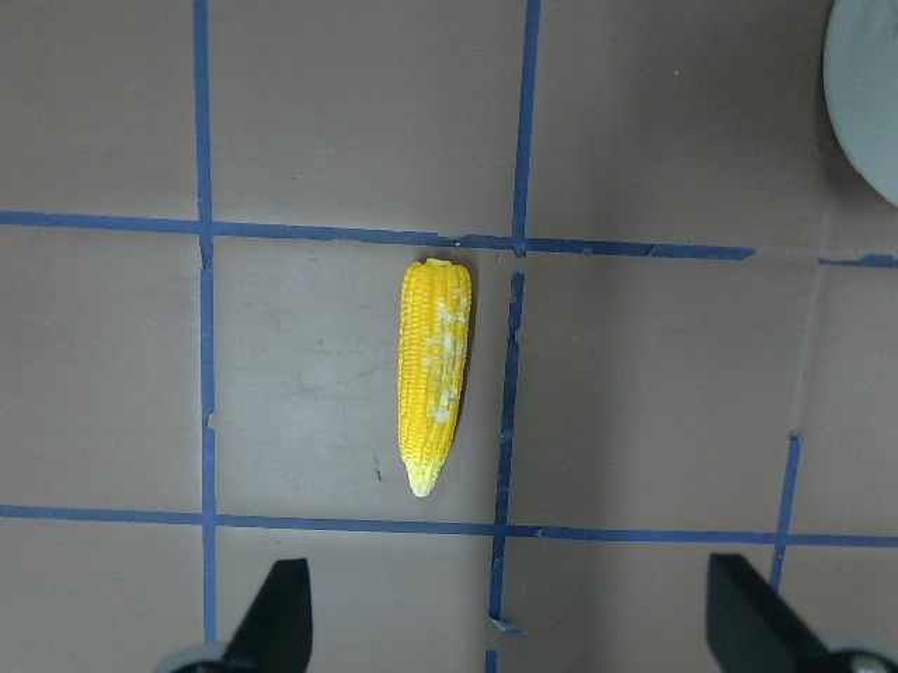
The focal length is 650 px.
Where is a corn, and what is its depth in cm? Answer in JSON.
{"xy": [435, 311], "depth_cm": 46.3}
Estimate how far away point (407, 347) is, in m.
0.474
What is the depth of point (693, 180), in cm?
49.7
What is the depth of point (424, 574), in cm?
55.1
